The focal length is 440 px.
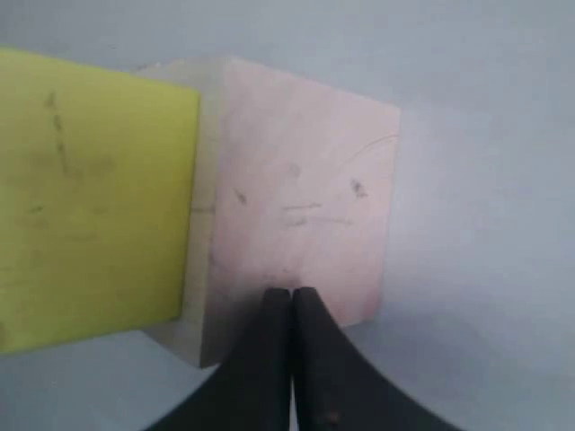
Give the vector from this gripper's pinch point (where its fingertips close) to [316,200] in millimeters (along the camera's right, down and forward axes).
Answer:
(8, -33, 13)

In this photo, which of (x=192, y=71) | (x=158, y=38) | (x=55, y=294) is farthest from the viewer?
(x=158, y=38)

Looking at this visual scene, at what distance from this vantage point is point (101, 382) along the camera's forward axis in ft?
1.129

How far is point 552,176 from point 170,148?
105mm

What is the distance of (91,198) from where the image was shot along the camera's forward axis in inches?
3.81

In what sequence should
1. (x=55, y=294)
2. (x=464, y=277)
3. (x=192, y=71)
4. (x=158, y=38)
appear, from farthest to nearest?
(x=158, y=38), (x=464, y=277), (x=192, y=71), (x=55, y=294)

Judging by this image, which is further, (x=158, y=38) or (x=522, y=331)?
(x=158, y=38)

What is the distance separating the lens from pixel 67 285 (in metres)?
0.095

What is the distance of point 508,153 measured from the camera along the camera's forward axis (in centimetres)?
13.4

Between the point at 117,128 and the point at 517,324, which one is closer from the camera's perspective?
the point at 117,128

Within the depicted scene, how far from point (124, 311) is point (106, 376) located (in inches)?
10.87

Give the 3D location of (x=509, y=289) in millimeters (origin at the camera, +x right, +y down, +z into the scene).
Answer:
(66, 27, 132)

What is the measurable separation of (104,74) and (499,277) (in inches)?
4.78

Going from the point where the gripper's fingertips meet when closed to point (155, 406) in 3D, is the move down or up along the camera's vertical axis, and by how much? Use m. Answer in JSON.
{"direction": "down", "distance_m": 0.098}

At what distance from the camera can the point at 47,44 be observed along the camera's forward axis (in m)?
0.469

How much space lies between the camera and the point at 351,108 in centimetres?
14.3

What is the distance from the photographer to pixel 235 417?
6.3cm

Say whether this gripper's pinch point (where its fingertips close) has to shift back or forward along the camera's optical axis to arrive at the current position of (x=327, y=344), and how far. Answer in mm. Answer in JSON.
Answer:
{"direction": "back", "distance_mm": 33}

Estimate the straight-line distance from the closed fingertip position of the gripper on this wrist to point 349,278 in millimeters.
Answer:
33

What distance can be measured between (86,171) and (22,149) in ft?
0.041

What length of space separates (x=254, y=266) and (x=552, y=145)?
90 mm

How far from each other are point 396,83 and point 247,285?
0.309ft

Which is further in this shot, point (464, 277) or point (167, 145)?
point (464, 277)

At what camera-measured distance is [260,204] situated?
118 mm

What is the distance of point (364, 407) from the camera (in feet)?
0.217

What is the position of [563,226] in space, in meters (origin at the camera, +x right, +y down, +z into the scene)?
(0.076, 0.008, 0.123)

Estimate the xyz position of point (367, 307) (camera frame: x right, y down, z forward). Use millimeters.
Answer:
(28, 38, 154)
